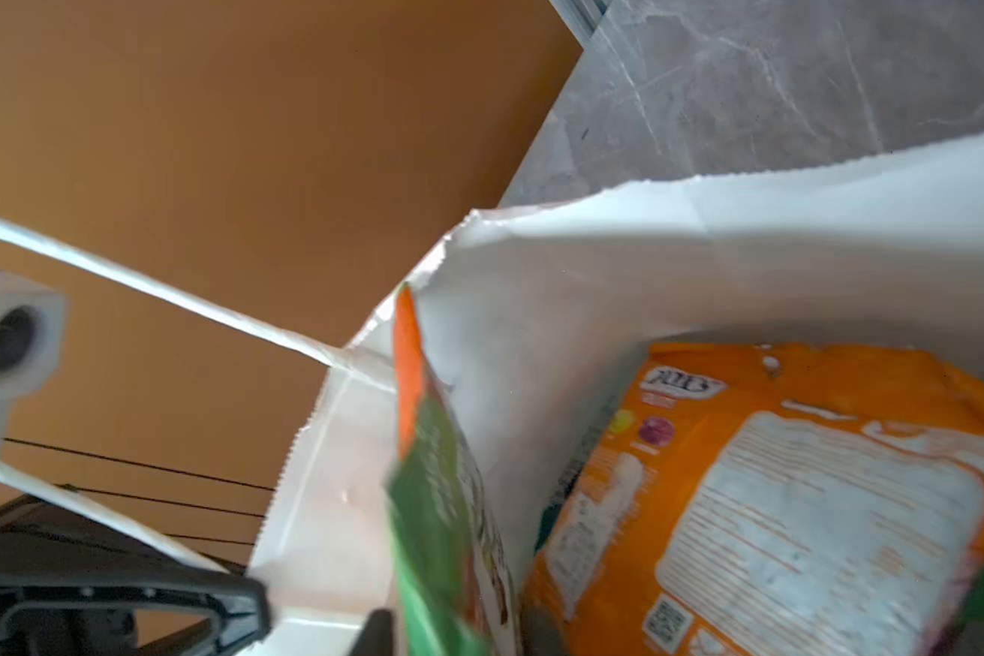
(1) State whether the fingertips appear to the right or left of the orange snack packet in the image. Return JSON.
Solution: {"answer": "left"}
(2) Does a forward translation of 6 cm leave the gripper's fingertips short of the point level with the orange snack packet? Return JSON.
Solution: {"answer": false}
